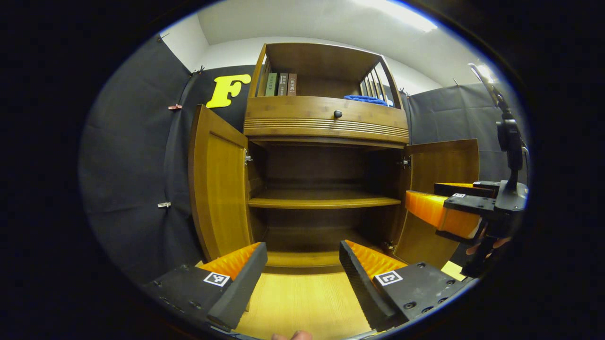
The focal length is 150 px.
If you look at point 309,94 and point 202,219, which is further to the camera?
point 309,94

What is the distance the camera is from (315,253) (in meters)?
0.596

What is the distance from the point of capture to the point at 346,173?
813 millimetres

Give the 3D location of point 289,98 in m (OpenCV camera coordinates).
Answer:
(-0.038, -0.270, 0.431)

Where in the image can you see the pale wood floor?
(302,302)

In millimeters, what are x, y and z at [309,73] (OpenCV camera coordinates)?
(51, -695, 750)

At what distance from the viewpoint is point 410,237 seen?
1.235 ft

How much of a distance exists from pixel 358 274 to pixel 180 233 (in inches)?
47.79

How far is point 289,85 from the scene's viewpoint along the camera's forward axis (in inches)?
25.16

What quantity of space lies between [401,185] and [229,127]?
1.883 ft

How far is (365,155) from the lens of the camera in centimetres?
81.2

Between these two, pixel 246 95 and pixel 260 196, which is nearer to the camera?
pixel 260 196

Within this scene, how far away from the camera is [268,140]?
1.451 feet

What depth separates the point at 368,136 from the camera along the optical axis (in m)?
0.435

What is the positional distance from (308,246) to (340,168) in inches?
19.66

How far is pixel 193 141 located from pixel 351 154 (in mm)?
786

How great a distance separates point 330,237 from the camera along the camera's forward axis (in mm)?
747

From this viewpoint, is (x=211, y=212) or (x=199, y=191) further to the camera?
(x=211, y=212)

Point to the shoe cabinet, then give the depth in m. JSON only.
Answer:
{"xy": [326, 137], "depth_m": 0.441}
